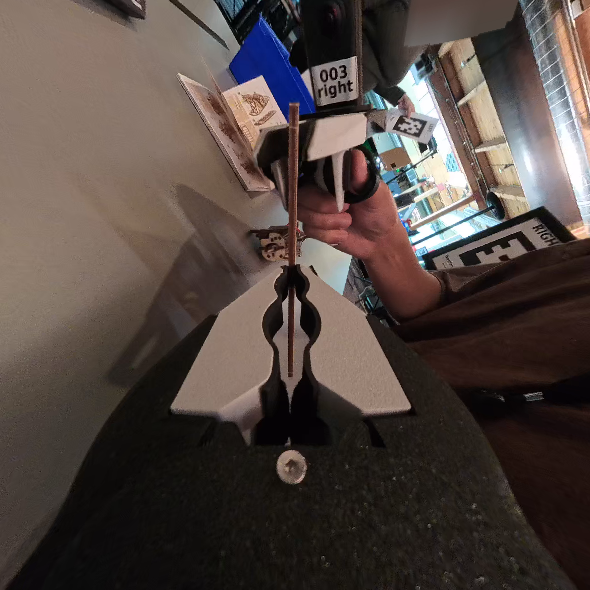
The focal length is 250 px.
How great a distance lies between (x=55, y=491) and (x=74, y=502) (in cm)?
8.5

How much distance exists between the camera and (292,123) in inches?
4.13

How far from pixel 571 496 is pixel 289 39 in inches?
183.68

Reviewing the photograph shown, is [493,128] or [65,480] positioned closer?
[65,480]

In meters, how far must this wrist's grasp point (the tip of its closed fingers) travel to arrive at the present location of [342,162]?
0.080

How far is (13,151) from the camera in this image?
136mm

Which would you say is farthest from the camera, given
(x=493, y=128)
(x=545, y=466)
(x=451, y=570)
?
(x=493, y=128)

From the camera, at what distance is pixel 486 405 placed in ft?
0.845

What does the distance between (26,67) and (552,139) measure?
15.837 feet

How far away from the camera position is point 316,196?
23.6cm

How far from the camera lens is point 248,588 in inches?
1.44

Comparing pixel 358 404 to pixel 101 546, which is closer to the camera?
pixel 101 546

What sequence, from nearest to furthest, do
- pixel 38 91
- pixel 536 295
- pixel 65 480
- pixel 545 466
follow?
pixel 65 480
pixel 38 91
pixel 545 466
pixel 536 295

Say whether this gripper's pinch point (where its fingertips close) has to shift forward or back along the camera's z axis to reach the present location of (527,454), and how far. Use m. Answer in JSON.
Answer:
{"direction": "forward", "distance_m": 0.062}

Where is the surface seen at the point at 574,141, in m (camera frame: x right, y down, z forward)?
(3.047, -1.670, 2.699)

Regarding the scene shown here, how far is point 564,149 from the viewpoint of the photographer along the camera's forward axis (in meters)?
2.807

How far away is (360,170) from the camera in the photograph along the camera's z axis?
21.1 cm

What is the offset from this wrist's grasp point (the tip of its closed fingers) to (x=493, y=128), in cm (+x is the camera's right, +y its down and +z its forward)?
(388.6, -324.6, 468.9)

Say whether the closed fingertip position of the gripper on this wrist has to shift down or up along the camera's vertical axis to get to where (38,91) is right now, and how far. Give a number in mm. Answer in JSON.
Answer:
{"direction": "up", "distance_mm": 118}

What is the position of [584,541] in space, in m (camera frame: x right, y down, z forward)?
(0.201, 0.171, 0.172)

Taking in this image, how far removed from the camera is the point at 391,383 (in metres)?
0.071

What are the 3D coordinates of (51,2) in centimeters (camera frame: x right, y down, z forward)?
(-19.7, -23.6, 20.0)

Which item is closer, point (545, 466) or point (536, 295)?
point (545, 466)

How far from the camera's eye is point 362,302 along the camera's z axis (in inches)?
128.52

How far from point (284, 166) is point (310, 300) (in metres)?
0.115

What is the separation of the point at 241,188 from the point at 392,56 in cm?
124.3

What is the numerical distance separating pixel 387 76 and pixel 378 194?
1.340 meters
